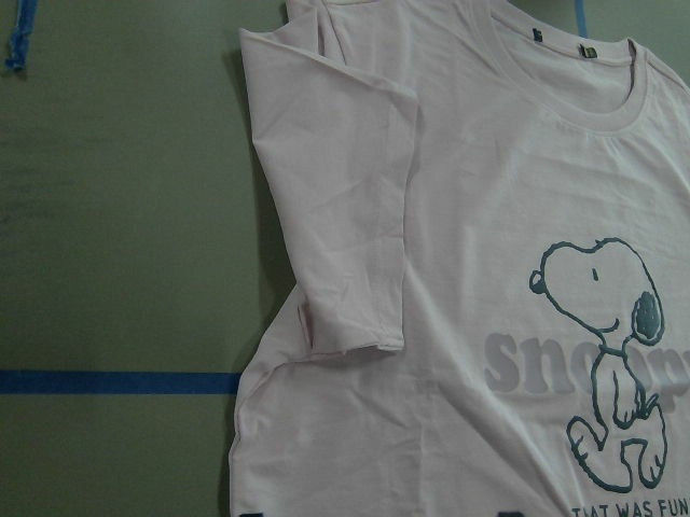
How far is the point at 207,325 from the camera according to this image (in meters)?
0.25

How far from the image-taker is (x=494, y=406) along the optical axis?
29.5 centimetres

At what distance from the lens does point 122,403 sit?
8.87 inches

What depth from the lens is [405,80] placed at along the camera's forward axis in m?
0.34

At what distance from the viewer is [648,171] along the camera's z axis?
1.344ft

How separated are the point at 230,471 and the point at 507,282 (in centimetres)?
20.1

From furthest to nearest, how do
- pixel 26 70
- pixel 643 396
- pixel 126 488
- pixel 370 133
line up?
1. pixel 643 396
2. pixel 370 133
3. pixel 26 70
4. pixel 126 488

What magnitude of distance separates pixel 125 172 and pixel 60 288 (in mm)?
65

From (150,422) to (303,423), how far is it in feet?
0.24

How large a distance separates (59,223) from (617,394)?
34.6cm

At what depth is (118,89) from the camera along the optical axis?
263 mm

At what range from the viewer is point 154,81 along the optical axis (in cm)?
27.1

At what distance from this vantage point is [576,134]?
0.39m

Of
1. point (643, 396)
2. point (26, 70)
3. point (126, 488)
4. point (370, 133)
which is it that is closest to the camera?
point (126, 488)

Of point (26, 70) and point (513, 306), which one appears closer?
point (26, 70)

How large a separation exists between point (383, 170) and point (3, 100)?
202 millimetres

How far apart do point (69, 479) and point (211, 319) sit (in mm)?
90

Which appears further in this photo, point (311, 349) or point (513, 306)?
point (513, 306)

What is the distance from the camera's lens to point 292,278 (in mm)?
272

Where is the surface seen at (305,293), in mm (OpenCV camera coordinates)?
(-21, 17, 265)

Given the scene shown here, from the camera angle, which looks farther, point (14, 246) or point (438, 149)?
point (438, 149)

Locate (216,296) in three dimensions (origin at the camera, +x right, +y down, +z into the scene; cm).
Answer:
(-6.5, 1.8, 25.3)

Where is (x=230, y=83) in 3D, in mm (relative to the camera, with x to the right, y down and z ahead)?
(-66, -103, 289)
